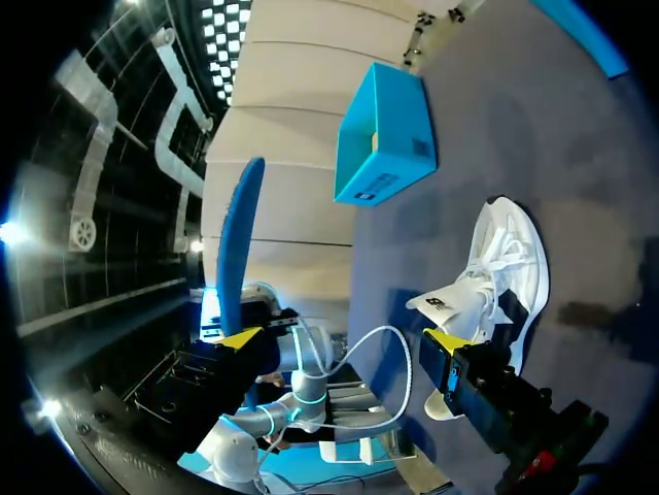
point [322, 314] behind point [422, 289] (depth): 1.62 m
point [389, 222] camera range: 0.62 m
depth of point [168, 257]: 4.35 m
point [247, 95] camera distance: 1.62 m
